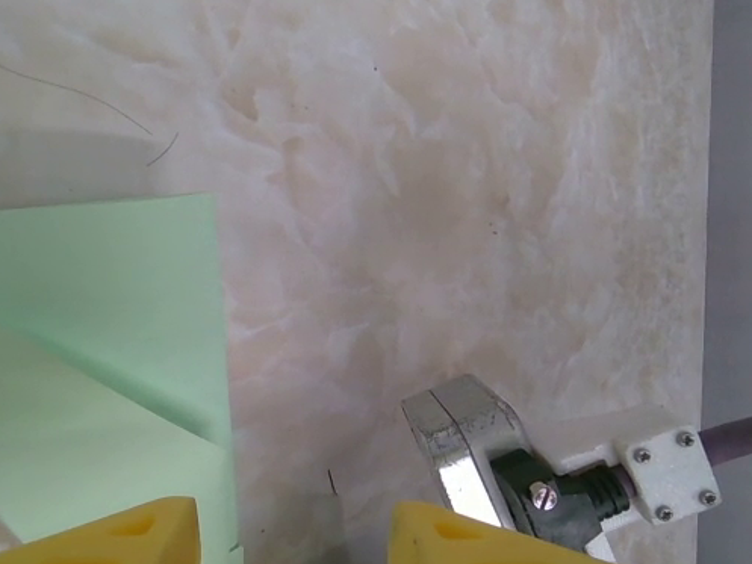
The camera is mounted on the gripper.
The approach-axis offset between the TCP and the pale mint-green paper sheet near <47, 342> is 5 centimeters.
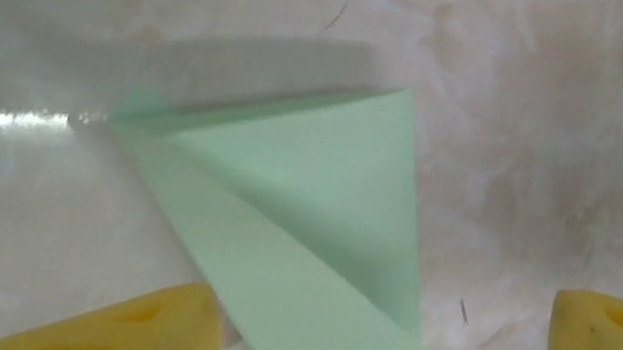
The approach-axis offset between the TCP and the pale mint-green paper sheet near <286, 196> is 4 centimeters.
